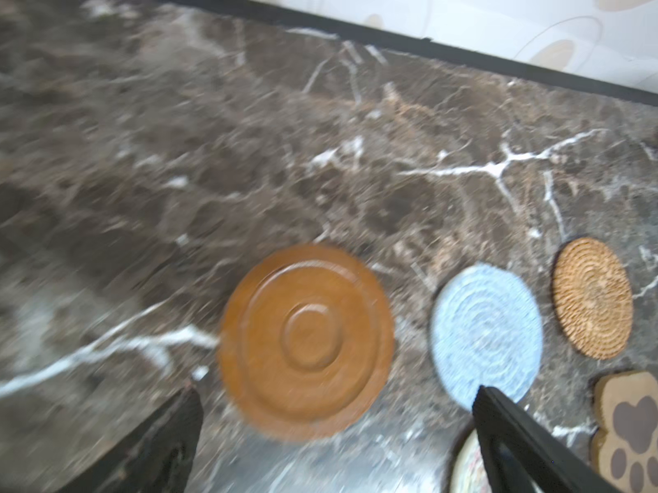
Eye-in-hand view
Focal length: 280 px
Q: Suppose the lens faces north horizontally: is the rattan coaster @ [593, 295] more to the west or east of the image centre?
A: East
Q: Suppose the photo fades out column by column, beginning on the right. Is the rattan coaster @ [593, 295] gone before the middle of the picture?
A: Yes
Q: To get the paw-shaped coaster @ [636, 449] more centred, should the arm rotate the camera a bit right?
A: Yes
